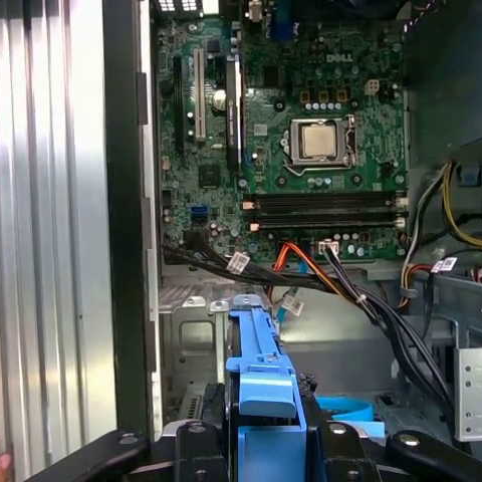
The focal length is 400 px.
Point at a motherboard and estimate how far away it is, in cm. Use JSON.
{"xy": [282, 131], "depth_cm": 39.4}
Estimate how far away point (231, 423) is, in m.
0.122
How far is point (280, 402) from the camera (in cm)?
11.4
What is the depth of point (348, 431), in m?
0.108
